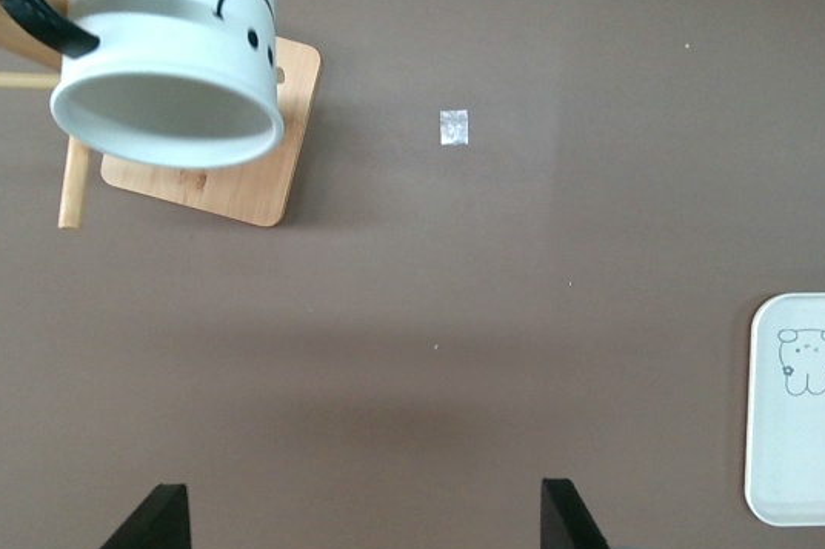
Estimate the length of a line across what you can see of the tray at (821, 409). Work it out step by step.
True size ≈ 22.0 cm
Edge pixels: (819, 294), (819, 525)
Apparent size = 525 - 294 = 231 px
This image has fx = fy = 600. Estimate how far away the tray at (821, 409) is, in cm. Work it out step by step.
Distance = focal length × true size / apparent size = 600 × 22.0 / 231 = 57.1 cm
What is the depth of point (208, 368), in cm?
54.0
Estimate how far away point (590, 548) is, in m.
0.116
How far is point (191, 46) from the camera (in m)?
0.231
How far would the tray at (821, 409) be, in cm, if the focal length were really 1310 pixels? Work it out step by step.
Distance = focal length × true size / apparent size = 1310 × 22.0 / 231 = 124.8 cm
